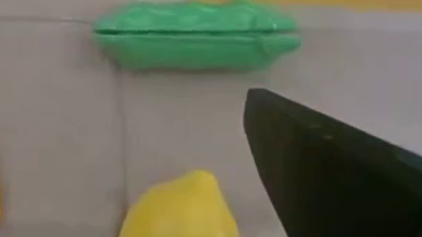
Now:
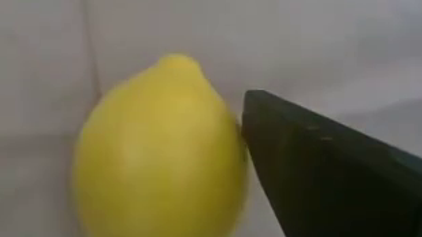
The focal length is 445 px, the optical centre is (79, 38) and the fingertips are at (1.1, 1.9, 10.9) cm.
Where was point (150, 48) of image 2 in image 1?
[168, 172]
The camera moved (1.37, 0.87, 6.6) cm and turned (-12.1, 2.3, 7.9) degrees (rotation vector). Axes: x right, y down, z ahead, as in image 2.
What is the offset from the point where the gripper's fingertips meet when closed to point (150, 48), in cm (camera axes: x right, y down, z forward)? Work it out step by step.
Match in image 1: (168, 172)
Lens distortion: small, but the shift is too small to rely on once the turn is undone
Depth by eye ≈ 14.1 cm
Right of the camera = (x - centre x) × depth / focal length = (150 - 79) × 14.1 / 445 = 2.2 cm
Down from the camera = (y - centre y) × depth / focal length = (48 - 38) × 14.1 / 445 = 0.3 cm
From the fingertips = (right, down, depth) - fingertips = (2.2, 0.3, 14.1) - (1.1, 1.9, 10.9) = (1.1, -1.6, 3.2) cm
Between the fingers? no
